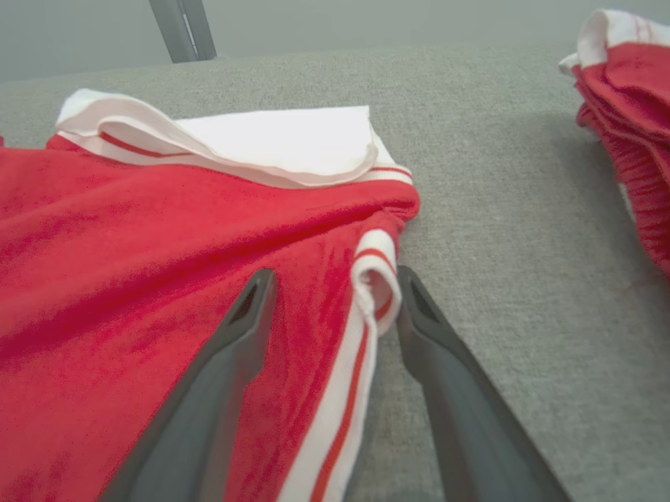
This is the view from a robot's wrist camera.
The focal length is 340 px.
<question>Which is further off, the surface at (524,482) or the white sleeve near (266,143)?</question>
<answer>The white sleeve near (266,143).</answer>
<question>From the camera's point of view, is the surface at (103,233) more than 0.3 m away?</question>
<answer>No.</answer>
